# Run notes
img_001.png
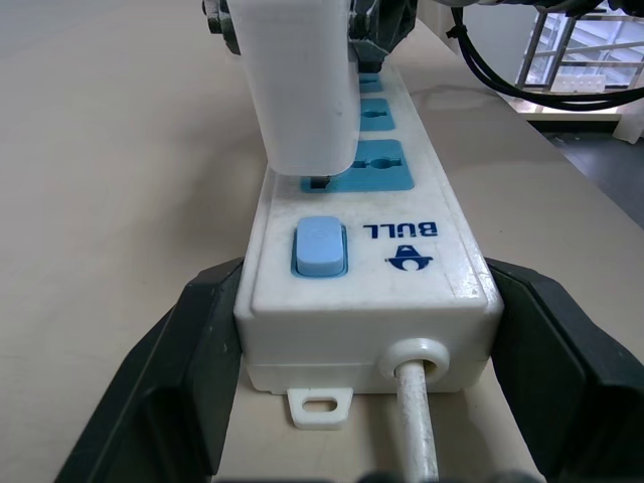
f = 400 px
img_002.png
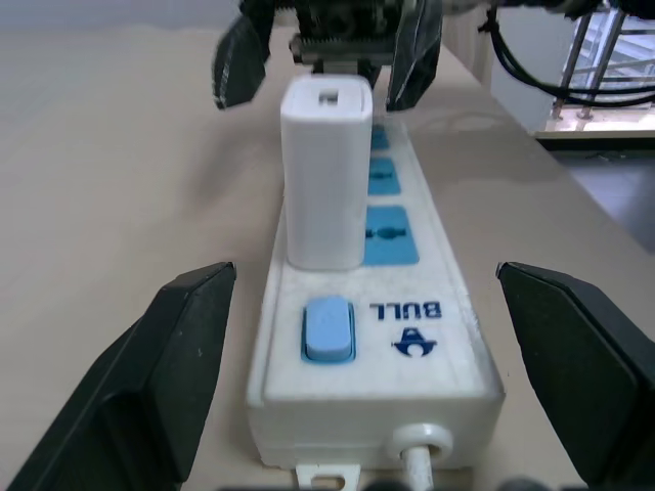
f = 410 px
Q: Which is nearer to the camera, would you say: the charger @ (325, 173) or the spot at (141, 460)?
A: the spot at (141, 460)
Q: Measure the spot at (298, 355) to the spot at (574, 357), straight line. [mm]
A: 62 millimetres
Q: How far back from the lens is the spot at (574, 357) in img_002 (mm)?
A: 72 millimetres
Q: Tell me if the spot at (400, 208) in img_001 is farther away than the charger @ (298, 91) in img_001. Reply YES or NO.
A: YES
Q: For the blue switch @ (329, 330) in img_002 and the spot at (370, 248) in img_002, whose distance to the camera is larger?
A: the spot at (370, 248) in img_002
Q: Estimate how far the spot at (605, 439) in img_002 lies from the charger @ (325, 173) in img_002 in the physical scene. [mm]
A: 82 millimetres
